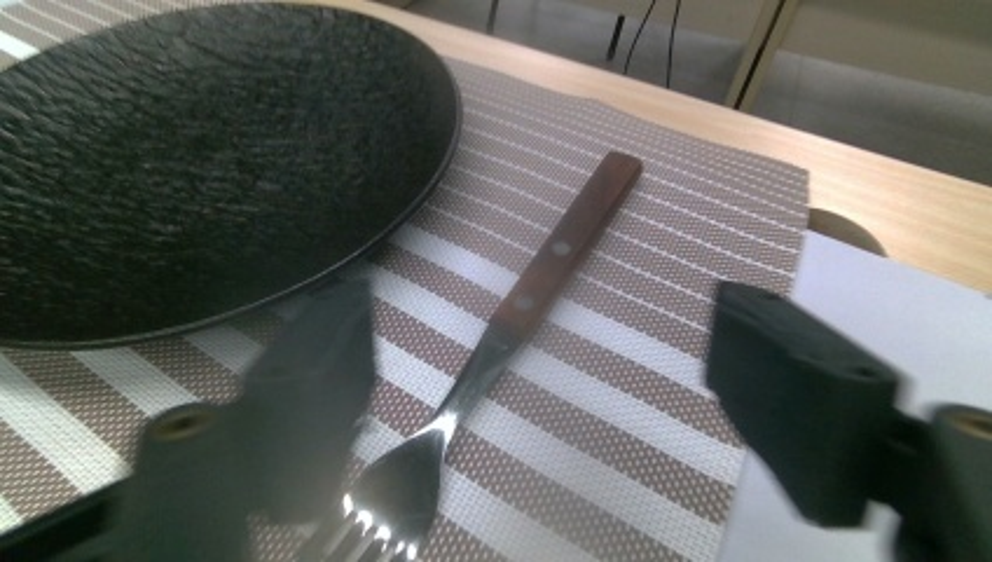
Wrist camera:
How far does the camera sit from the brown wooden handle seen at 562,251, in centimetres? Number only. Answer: 17.9
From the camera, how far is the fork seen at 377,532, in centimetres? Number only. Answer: 12.6
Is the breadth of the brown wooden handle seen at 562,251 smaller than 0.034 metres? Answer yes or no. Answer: yes
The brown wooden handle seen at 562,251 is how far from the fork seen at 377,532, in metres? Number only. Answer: 0.104
